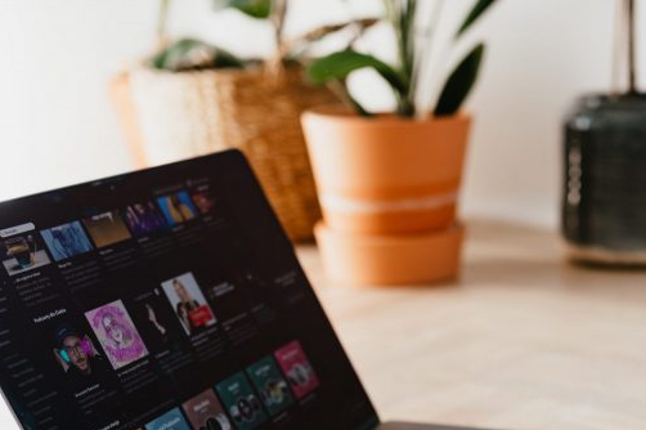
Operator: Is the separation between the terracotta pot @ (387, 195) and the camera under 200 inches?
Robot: Yes
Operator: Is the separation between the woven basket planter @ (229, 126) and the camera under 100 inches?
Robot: Yes
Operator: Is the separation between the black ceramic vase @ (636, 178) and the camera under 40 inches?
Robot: No
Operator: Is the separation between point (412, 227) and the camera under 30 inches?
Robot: No
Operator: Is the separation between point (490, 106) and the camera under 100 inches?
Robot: Yes
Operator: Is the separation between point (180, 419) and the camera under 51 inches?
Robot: Yes
